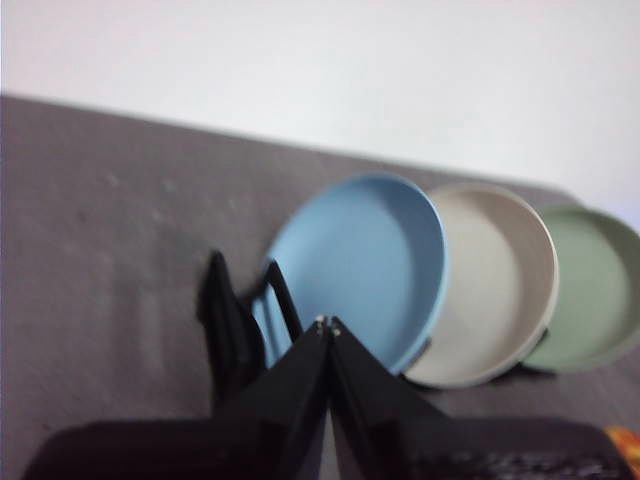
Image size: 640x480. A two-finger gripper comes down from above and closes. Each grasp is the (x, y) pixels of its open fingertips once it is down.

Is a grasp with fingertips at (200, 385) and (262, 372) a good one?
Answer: No

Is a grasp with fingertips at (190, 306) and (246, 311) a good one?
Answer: Yes

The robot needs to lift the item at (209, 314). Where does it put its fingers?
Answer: [[183, 320], [260, 335]]

